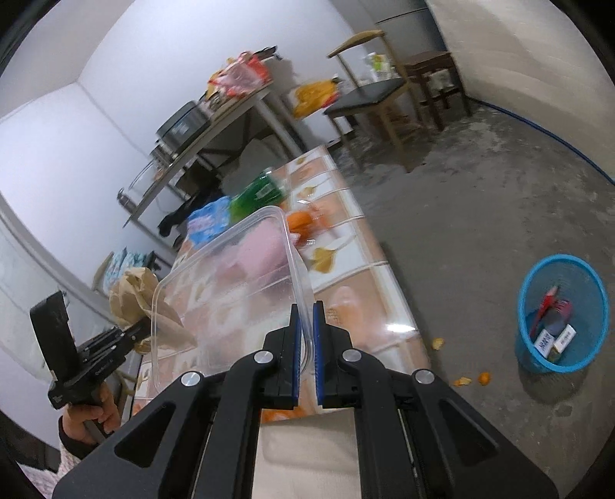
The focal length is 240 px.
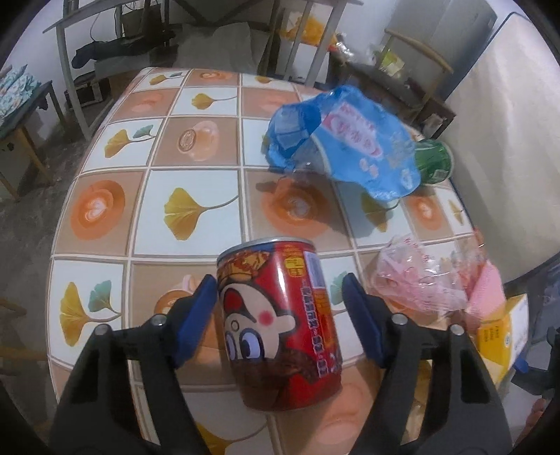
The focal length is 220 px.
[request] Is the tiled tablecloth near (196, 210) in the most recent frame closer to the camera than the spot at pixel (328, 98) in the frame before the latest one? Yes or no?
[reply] yes
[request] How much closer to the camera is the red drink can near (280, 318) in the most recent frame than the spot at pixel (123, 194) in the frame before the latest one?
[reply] 42.4 inches
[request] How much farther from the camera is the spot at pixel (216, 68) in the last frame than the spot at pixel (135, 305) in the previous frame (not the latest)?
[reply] 26.0 inches
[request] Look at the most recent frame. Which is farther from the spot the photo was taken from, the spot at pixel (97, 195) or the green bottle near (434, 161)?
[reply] the green bottle near (434, 161)
